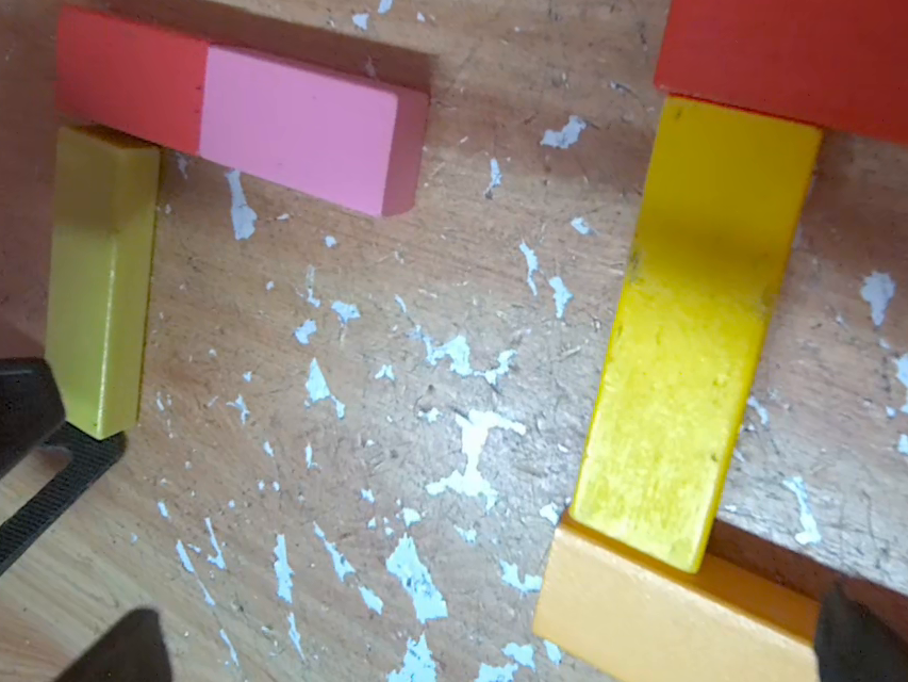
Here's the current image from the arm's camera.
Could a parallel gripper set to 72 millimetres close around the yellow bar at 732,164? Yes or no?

Yes.

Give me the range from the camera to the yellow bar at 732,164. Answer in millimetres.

139 millimetres.

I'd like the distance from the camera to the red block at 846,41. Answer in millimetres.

128 millimetres.

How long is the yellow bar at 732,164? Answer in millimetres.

89 millimetres.

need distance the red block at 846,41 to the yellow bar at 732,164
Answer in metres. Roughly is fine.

0.03 metres.

